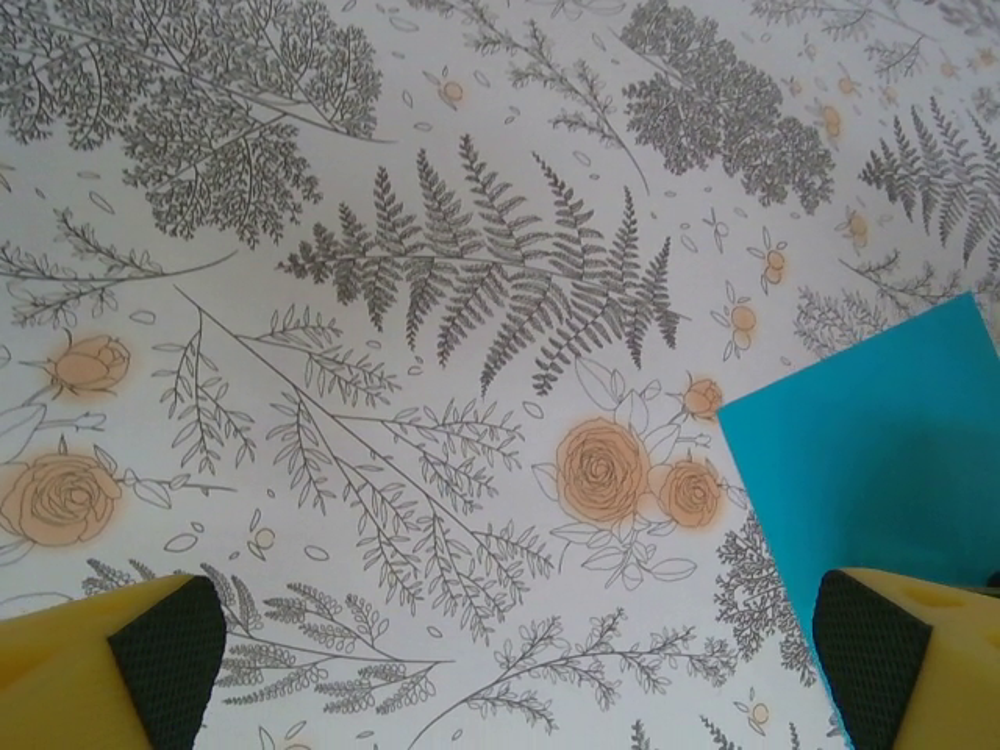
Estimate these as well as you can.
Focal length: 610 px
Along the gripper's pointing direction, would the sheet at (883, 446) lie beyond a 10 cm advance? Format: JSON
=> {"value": true}
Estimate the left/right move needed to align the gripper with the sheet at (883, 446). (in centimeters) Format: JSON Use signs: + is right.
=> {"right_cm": 17.7}
